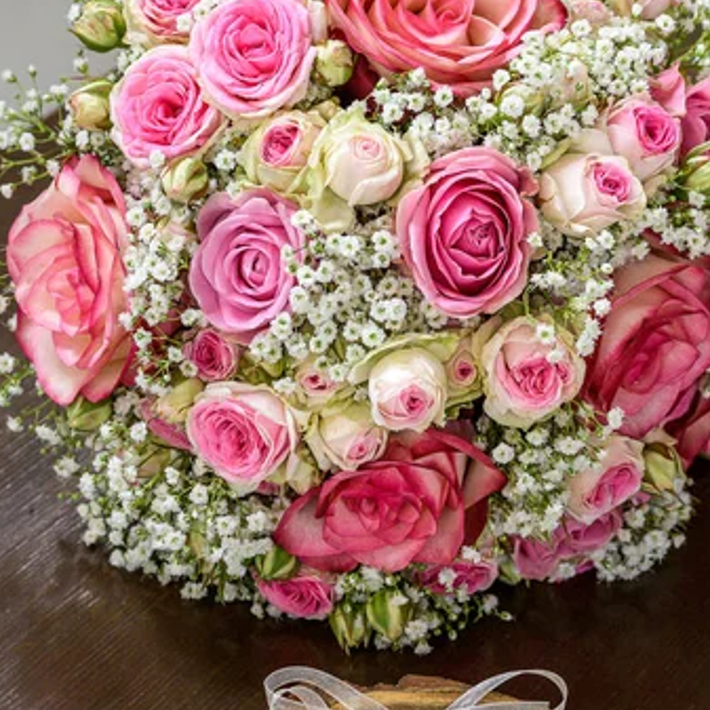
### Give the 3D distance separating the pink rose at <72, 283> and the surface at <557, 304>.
It comes to 14.9 cm.

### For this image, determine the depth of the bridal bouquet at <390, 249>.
79.0 cm from the camera.

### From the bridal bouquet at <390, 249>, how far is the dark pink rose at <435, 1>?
It comes to 8.0 cm.

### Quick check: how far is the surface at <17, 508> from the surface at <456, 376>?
It comes to 18.7 cm.

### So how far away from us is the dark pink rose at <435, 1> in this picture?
Somewhere near 81.1 cm.

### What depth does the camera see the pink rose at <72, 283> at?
Close to 83.1 cm.

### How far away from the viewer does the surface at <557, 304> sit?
Depth: 81.7 cm.

